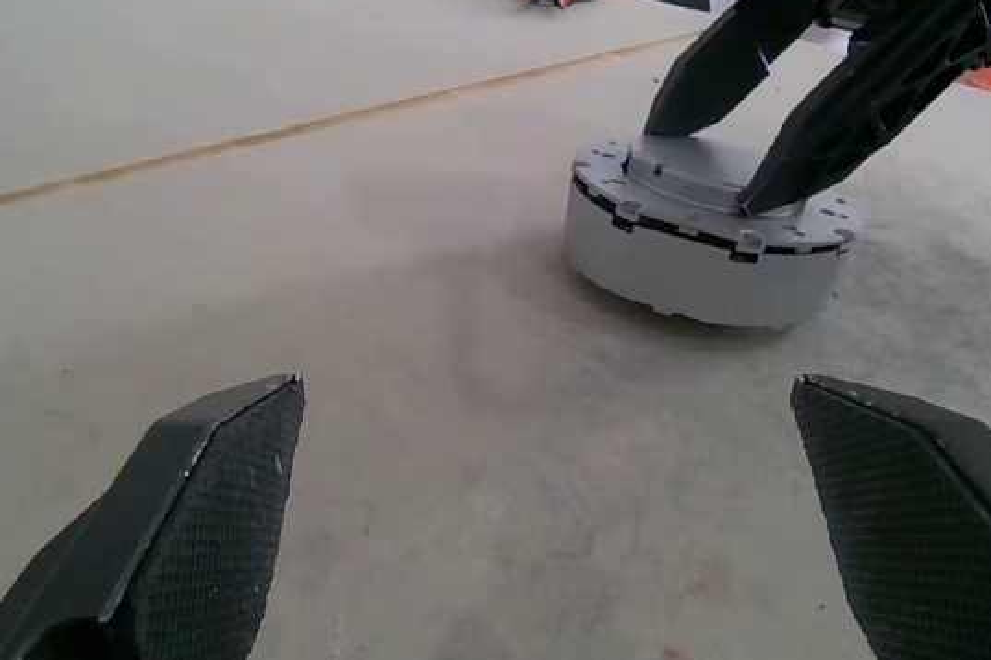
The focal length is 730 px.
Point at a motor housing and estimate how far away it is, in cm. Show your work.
Location: (691, 270)
Edge pixels: (568, 202), (846, 261)
Span in the image = sqrt((846 - 568)**2 + (261 - 202)**2) = 284 px
Actual span ~ 8.9 cm
Depth = focal length * actual span / span in the image = 730 * 8.9 / 284 = 22.9 cm
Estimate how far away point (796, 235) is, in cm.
21.5
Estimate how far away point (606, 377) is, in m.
0.211
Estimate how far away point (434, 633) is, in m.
0.138
